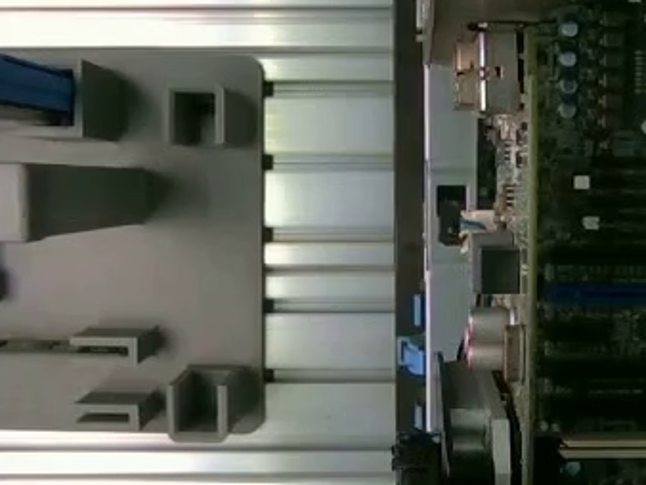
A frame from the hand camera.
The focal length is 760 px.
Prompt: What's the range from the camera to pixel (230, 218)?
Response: Seen from the camera, pixel (230, 218) lies at a depth of 42.0 centimetres.

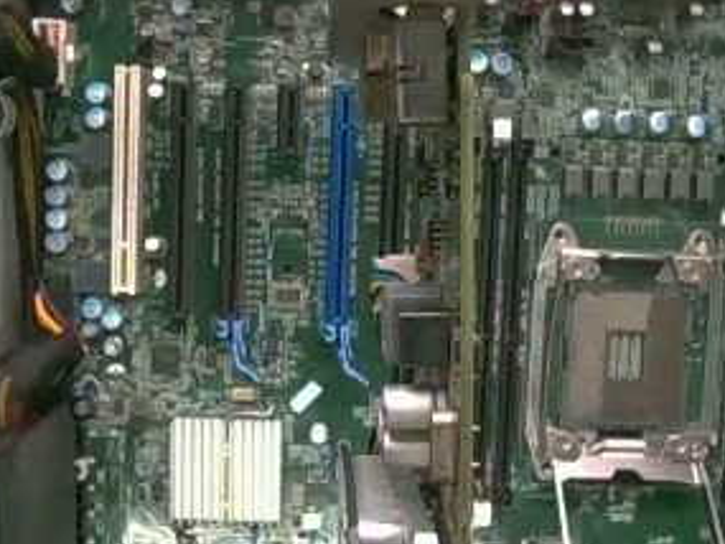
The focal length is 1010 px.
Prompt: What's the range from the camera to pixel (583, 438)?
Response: Seen from the camera, pixel (583, 438) lies at a depth of 40.1 centimetres.

